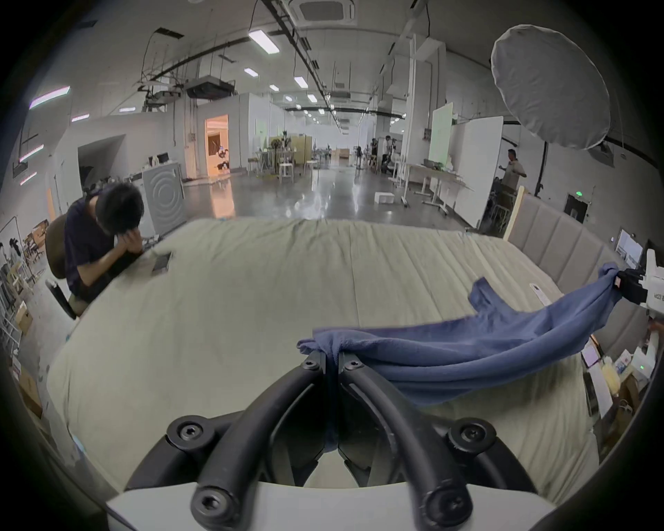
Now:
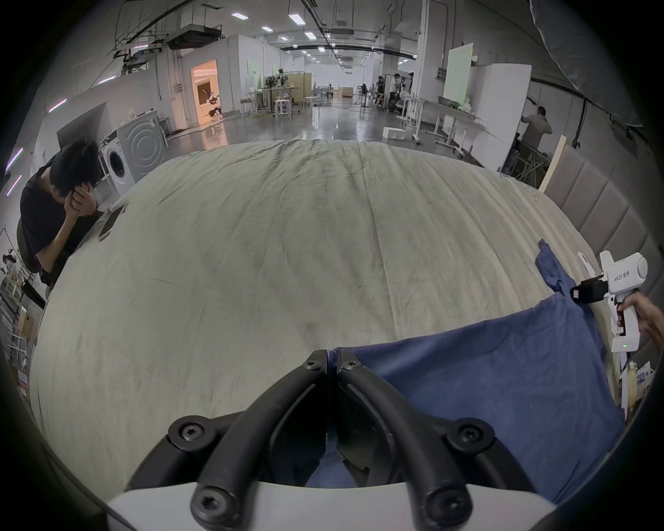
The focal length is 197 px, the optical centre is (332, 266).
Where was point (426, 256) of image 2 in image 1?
[382, 302]
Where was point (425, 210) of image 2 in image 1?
[387, 275]
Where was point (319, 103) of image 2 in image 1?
[318, 166]
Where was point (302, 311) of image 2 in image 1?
[317, 327]
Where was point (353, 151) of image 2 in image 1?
[345, 231]
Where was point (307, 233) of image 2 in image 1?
[317, 290]
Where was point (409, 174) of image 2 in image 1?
[382, 249]
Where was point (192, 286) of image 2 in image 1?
[255, 314]
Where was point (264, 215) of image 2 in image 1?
[291, 279]
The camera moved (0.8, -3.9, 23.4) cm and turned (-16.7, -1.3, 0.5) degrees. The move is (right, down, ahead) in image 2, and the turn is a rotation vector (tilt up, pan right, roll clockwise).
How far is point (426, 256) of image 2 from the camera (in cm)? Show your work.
In image 1: (382, 302)
Lens distortion: too large to triangulate
Depth ~ 25.4 cm
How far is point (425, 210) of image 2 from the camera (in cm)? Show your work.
In image 1: (387, 275)
Lens distortion: too large to triangulate
Depth ~ 33.1 cm
